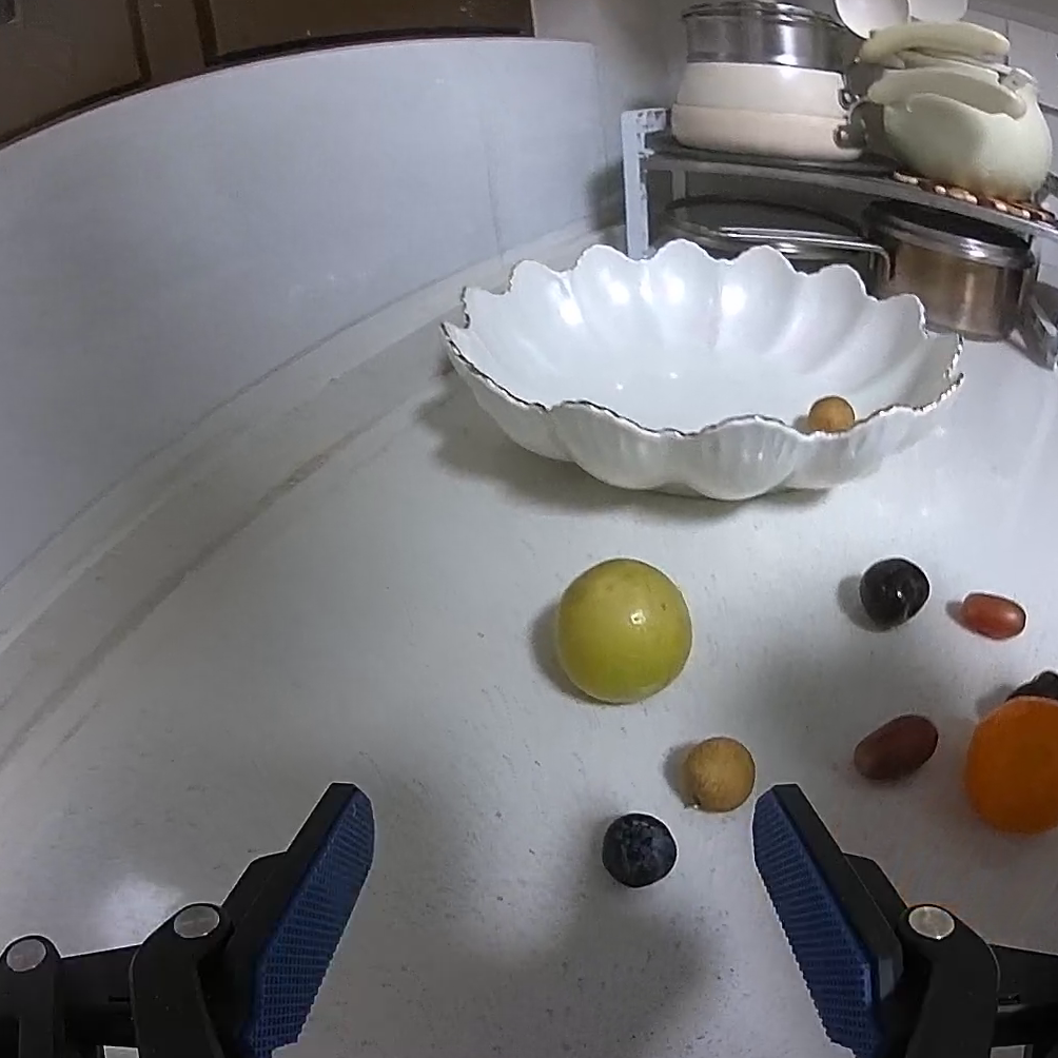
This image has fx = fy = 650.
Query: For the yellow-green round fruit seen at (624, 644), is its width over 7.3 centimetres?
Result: no
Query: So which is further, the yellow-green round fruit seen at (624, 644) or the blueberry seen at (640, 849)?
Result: The yellow-green round fruit is further.
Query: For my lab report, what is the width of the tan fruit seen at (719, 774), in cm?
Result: 2.3 centimetres wide.
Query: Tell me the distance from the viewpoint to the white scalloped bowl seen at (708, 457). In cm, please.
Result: Close to 23.8 centimetres.
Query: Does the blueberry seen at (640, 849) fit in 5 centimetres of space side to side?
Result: yes
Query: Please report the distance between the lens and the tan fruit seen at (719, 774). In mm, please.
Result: Depth: 184 millimetres.
